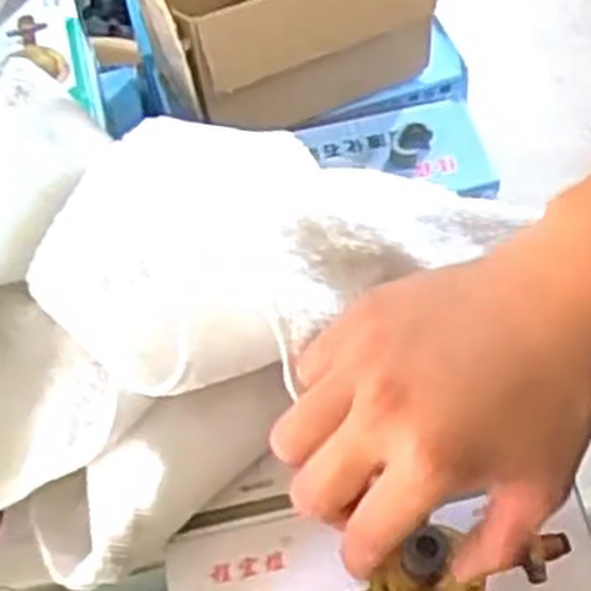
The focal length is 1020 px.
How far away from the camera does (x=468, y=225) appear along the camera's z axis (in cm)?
48.5

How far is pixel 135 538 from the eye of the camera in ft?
1.398

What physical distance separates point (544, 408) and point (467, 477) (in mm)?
36

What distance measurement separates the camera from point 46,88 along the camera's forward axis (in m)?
0.574

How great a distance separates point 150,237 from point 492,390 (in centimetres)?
18.2

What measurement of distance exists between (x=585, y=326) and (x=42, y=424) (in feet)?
0.802

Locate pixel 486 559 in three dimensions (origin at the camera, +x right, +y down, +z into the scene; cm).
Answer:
(7.3, 9.9, 38.9)

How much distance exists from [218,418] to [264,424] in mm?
20

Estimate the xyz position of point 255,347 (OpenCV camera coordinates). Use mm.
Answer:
(-16, 21, 433)

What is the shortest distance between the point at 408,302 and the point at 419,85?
10.71 inches

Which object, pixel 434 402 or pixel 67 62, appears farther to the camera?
pixel 67 62

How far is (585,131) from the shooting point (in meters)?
1.617

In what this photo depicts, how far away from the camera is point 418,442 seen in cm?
34.6

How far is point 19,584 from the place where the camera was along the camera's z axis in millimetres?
495

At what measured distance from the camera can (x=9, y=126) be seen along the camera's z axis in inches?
21.72

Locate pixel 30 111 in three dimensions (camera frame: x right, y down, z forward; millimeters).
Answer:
(-140, -99, 557)

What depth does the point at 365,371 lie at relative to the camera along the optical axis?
0.367 metres

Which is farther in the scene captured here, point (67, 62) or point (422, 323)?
point (67, 62)

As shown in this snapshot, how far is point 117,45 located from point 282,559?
49.7 cm

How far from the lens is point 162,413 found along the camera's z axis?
44.1cm
